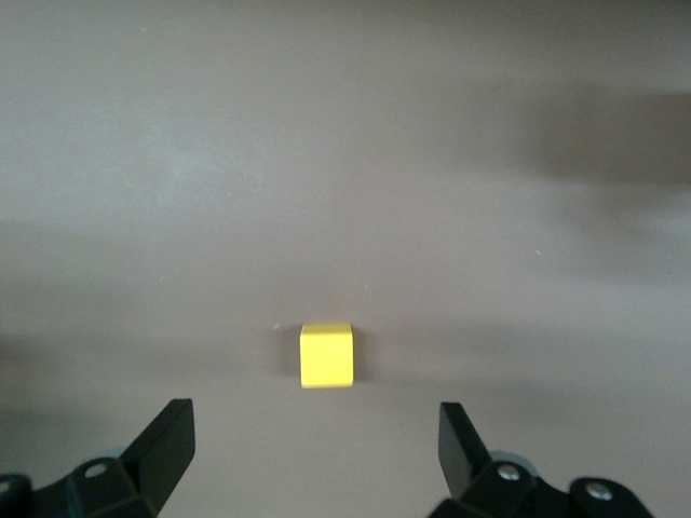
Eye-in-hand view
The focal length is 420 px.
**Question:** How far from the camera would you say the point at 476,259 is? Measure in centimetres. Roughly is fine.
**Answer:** It's 43 cm away.

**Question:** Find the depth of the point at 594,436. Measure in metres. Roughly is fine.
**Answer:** Approximately 0.45 m.

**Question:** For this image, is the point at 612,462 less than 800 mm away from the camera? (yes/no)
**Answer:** Yes

